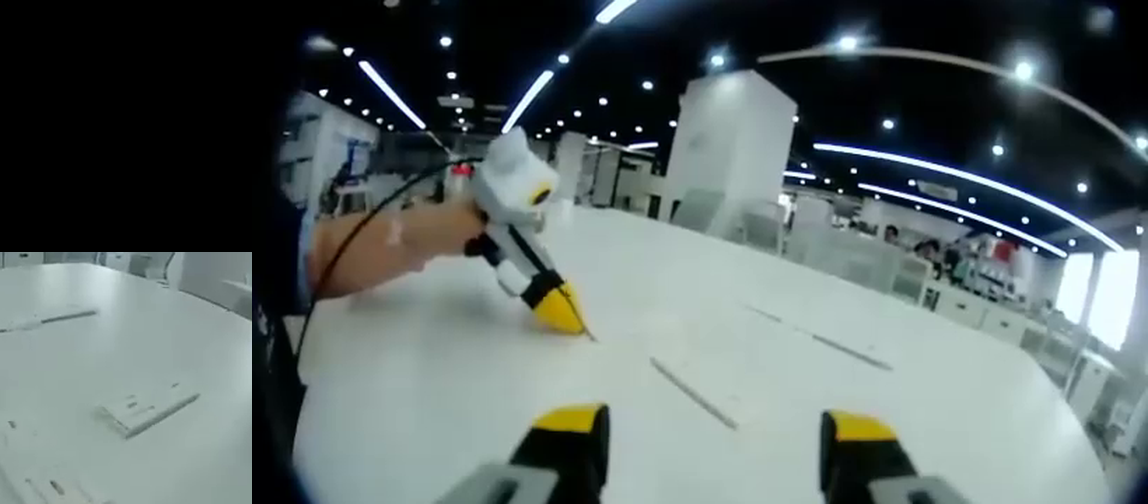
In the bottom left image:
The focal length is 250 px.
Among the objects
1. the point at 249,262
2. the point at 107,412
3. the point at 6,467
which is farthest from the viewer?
the point at 249,262

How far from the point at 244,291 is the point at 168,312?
7.024 feet

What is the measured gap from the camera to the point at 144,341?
0.383 m

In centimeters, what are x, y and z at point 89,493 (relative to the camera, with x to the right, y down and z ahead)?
(-2.1, 7.0, 14.2)

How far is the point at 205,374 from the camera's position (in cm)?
32.2

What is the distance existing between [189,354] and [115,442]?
0.746ft

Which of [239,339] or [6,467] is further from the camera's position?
[239,339]

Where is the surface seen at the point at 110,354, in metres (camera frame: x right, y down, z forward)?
(-0.018, -0.030, 0.321)

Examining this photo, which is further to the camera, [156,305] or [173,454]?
[156,305]

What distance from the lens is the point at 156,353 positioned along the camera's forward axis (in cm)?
34.9

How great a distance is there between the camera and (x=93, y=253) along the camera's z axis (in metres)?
2.714

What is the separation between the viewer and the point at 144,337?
15.66 inches

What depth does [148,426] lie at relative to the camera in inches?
8.29

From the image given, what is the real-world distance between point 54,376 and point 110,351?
0.319 feet

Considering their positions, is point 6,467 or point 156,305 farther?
point 156,305

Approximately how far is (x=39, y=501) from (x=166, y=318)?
1.507 feet

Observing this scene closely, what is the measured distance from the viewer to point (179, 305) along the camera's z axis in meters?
0.652

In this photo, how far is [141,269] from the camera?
3383 millimetres

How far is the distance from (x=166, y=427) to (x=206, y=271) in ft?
14.695

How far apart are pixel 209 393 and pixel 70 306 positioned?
1.049ft

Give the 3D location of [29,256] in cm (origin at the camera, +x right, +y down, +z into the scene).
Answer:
(-90.0, -125.2, 219.7)

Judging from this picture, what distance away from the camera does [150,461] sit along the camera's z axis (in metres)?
0.176

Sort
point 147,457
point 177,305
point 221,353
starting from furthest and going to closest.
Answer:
1. point 177,305
2. point 221,353
3. point 147,457
